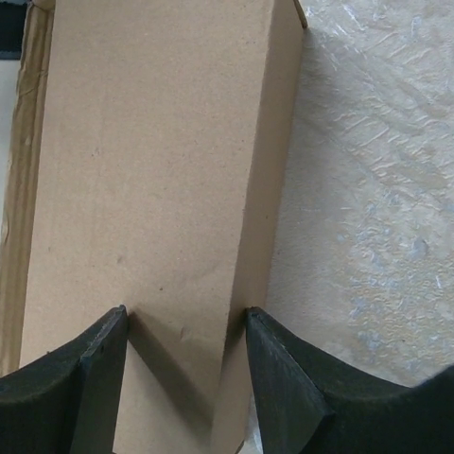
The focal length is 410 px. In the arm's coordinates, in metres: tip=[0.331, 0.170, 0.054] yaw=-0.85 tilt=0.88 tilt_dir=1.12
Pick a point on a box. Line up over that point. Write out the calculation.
Box: at (161, 148)
Where the gripper would land: (187, 305)
Offset right in the image ≈ -0.006 m
Offset up in the image ≈ 0.056 m
Image right, in the arm's axes = (cos(yaw), sin(yaw)) = (cos(-0.85), sin(-0.85)) = (0.660, -0.751)
Image up, in the arm's axes = (-sin(yaw), cos(yaw)) = (0.751, 0.660)
Move = offset right × image right + offset up × image up = -0.006 × (0.660, -0.751) + 0.056 × (0.751, 0.660) = (0.038, 0.041) m
New position = tip + move = (0.331, 0.170) + (0.038, 0.041) = (0.369, 0.211) m
Distance to move = √(0.038² + 0.041²) = 0.056 m
Lined up to begin with (within 0.02 m)? 0.056 ≥ 0.02, so no
